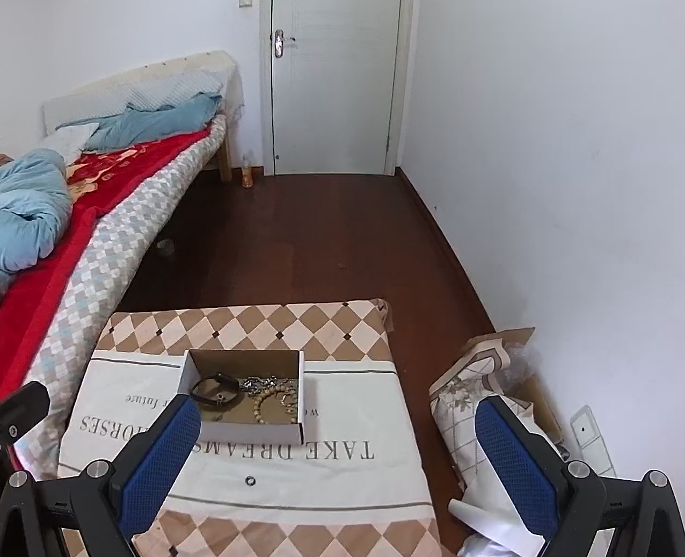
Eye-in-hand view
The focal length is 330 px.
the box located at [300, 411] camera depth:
0.4 meters
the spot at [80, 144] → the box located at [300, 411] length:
2.2 meters
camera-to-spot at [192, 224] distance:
1.7 meters
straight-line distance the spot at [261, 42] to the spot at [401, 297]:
1.8 meters
